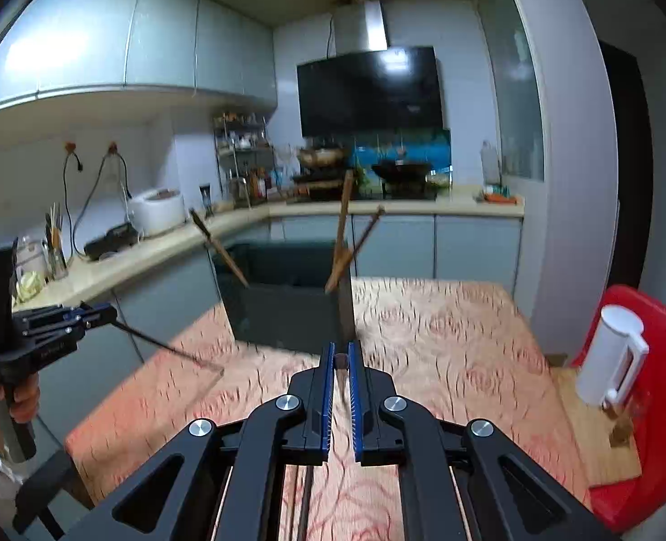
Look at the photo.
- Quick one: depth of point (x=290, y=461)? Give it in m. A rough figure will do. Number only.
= 0.06
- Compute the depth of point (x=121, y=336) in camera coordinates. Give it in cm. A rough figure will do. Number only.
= 65
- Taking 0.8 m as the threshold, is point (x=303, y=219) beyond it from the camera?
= yes
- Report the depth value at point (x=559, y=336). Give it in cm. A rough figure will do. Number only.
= 79
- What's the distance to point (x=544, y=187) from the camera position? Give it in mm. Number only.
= 697
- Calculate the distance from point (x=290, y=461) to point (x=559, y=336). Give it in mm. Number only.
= 1160
